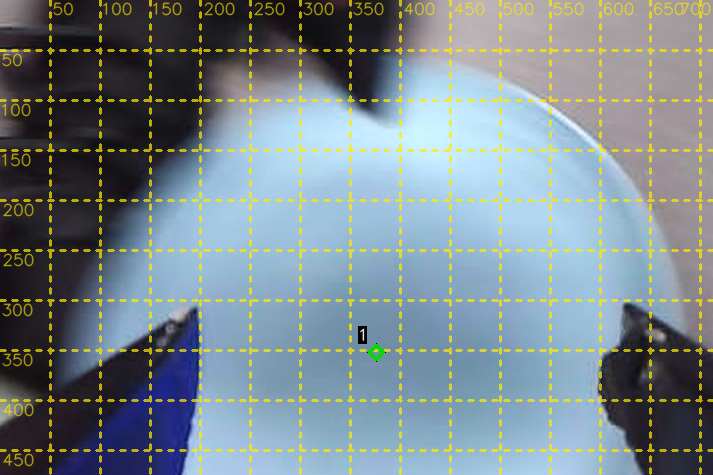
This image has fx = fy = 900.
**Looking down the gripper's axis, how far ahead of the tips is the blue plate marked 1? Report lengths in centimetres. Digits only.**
16.8

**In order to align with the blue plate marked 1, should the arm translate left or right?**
left

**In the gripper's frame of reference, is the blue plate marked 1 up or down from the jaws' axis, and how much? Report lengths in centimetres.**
down by 11.1

